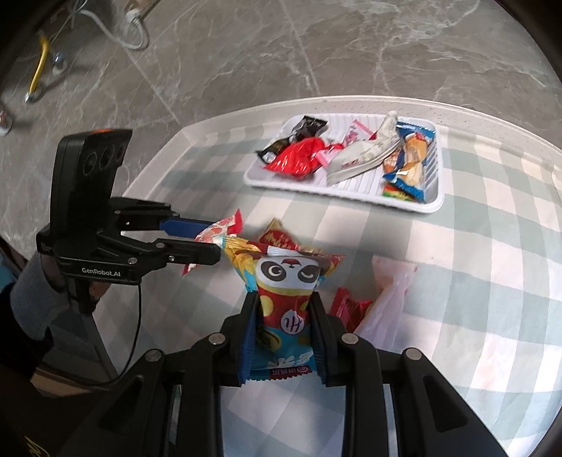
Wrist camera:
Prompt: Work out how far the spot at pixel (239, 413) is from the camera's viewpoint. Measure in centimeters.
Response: Around 16.9cm

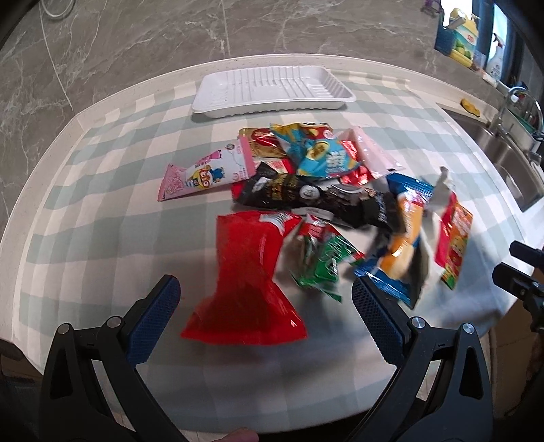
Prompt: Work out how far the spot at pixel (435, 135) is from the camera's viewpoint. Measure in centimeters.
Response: Around 29.1cm

